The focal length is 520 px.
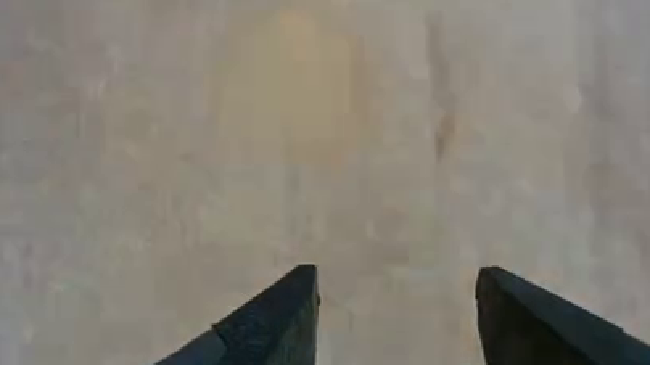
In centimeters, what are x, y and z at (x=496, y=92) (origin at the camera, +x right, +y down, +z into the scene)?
(5.4, -2.8, 16.3)

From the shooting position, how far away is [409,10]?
165mm

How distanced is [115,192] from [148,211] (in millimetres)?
12

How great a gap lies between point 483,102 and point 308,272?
0.092 meters

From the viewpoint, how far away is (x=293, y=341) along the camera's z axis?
0.079 meters

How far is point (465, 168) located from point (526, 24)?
0.159ft

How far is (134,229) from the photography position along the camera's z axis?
6.54 inches

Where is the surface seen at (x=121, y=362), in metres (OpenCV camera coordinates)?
(-0.064, 0.057, 0.163)

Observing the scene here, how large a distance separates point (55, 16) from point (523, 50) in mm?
147

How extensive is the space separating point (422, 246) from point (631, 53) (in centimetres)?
8.9

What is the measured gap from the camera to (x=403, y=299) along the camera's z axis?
0.163 metres

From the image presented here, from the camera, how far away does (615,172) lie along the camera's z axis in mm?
161

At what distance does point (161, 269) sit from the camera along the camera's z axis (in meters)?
0.165

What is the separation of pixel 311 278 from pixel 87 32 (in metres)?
0.118

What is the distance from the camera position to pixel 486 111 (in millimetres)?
163

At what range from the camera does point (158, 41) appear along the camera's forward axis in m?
0.167

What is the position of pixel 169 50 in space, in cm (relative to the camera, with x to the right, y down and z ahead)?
(-4.9, -4.2, 16.7)

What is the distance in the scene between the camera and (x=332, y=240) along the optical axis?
0.164 meters
